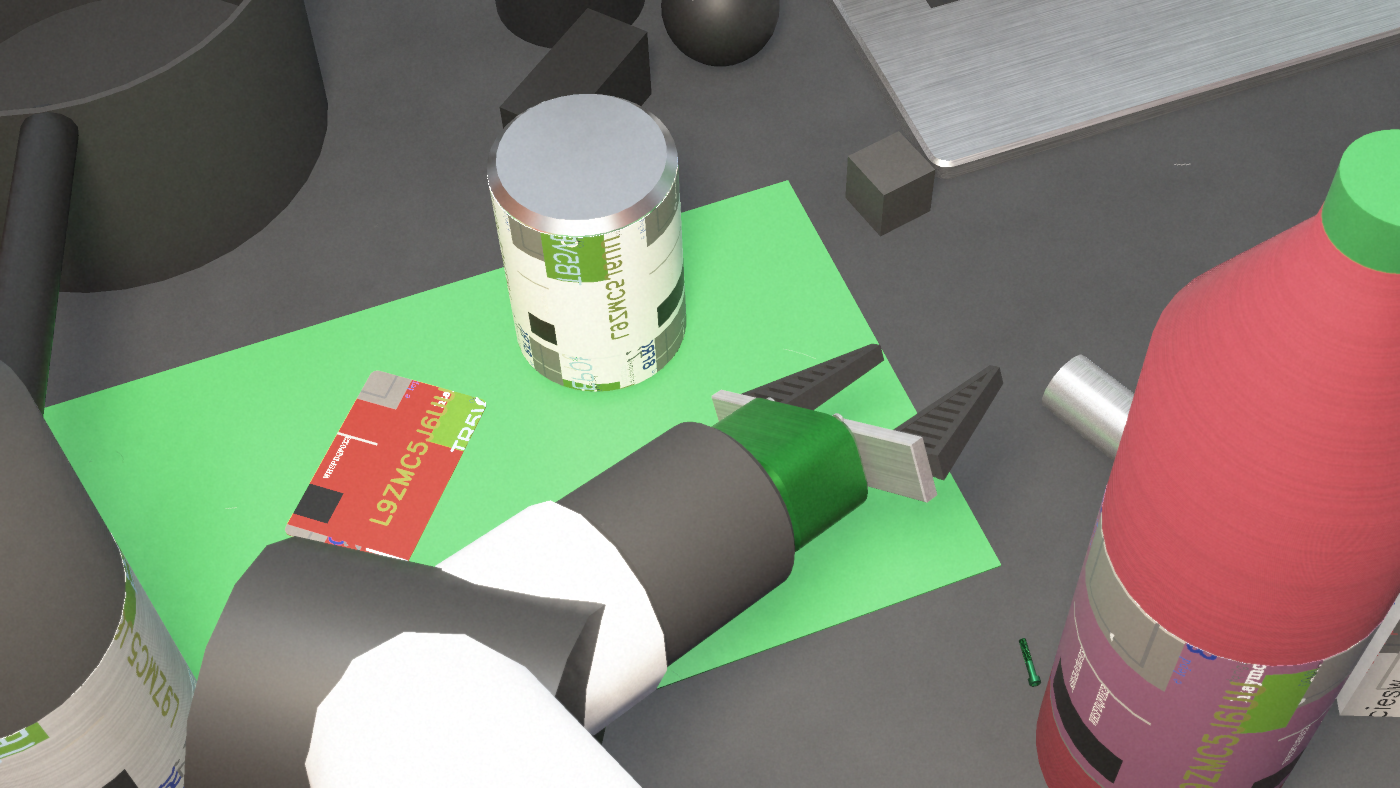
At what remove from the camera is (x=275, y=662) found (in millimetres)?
484

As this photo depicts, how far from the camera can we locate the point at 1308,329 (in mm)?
423

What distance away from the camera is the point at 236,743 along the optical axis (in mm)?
483

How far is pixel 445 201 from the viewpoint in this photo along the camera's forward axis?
819 mm

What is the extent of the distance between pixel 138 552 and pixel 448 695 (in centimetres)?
32.9

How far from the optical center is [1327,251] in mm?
414

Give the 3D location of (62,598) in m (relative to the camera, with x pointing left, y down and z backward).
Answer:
(0.174, 0.056, -0.484)

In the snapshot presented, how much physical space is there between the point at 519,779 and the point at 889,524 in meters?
0.362

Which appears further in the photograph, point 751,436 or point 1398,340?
point 751,436

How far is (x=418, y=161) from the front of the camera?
2.737ft

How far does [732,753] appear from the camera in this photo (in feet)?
2.160

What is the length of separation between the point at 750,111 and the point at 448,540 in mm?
267

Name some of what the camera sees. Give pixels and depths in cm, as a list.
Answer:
- block [889, 183]: 78.1 cm
- card [387, 466]: 73.4 cm

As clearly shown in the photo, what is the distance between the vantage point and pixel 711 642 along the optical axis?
0.684m

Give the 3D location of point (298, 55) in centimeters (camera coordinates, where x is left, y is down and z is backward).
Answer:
(17.9, -15.1, -79.2)

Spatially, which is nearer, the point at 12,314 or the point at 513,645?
the point at 513,645

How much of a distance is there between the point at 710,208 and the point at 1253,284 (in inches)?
15.75

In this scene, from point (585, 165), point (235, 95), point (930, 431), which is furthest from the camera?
point (235, 95)
